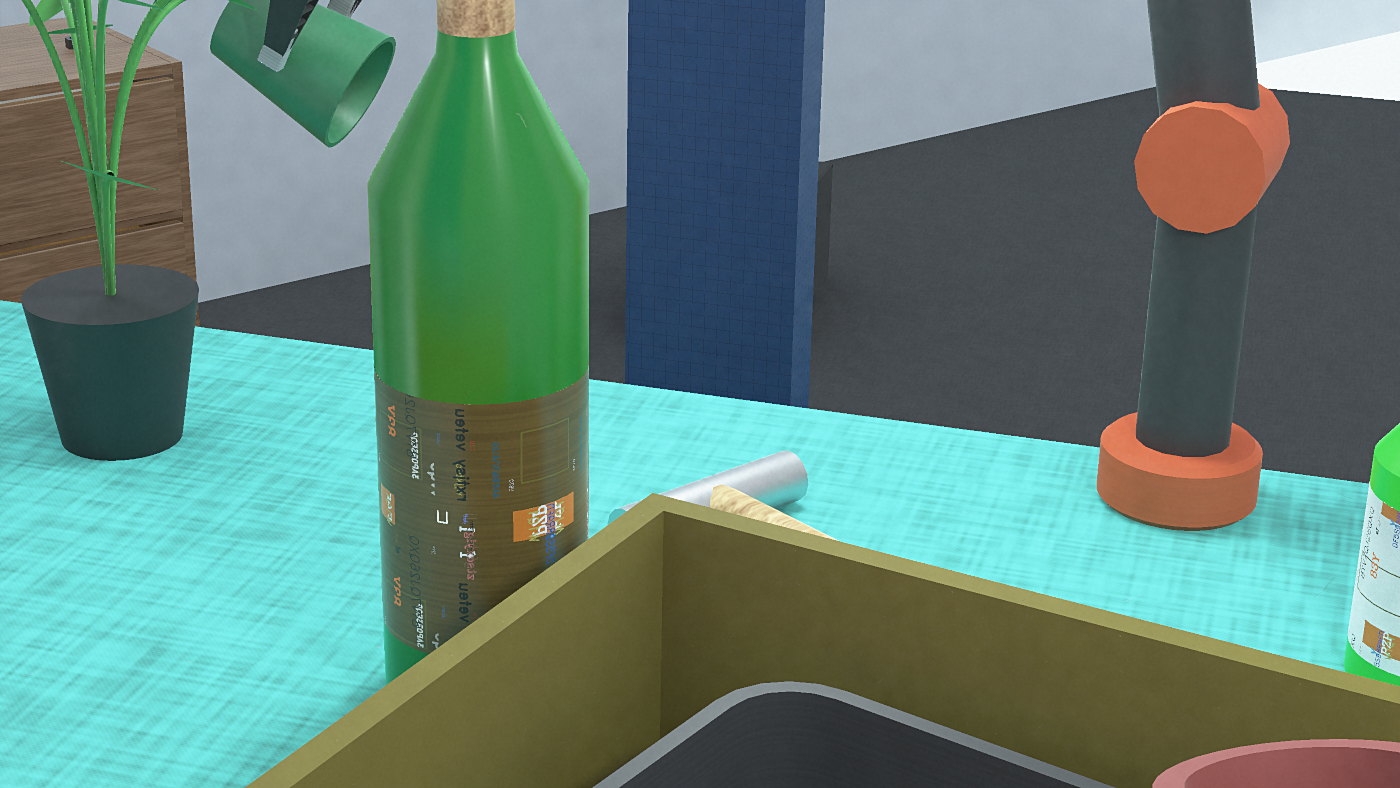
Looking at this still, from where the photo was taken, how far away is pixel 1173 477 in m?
1.174

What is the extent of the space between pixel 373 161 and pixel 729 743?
10.773 ft

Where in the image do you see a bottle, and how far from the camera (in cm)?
[476,337], 91.4 cm

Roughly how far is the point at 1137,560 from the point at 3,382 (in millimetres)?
642

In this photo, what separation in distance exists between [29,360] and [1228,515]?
685 mm

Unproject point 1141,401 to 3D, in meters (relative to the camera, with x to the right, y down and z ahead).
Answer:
(0.225, 0.004, 1.197)

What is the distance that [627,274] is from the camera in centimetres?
284.1

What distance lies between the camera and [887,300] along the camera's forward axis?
399.0 cm

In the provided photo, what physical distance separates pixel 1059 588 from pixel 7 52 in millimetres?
1611

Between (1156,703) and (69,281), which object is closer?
(1156,703)

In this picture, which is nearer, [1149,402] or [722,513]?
[722,513]

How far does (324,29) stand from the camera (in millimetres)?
1307

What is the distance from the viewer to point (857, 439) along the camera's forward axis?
128.5 centimetres

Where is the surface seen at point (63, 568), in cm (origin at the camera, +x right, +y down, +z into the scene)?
(-30.5, 8.4, 112.5)

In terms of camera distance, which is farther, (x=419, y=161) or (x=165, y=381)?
(x=165, y=381)

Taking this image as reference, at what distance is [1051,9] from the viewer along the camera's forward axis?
499.8 centimetres

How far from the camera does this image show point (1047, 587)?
112.8 centimetres

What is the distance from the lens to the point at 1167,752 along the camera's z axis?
845mm
